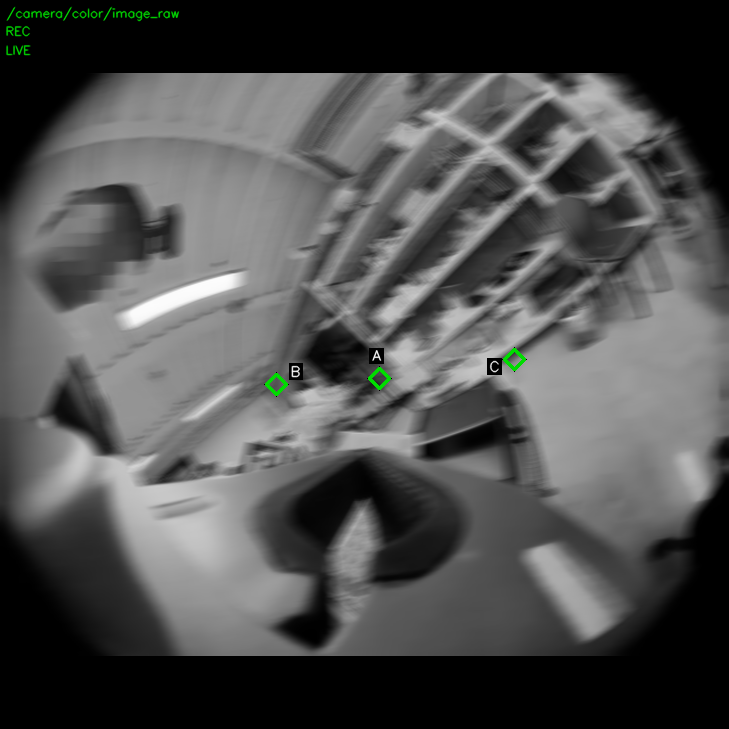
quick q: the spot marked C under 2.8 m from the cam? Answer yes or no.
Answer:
Yes
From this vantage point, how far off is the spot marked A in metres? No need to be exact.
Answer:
Approx. 2.2 m
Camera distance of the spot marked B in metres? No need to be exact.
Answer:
Approx. 4.6 m
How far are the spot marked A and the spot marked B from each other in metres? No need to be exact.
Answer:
Approx. 3.6 m
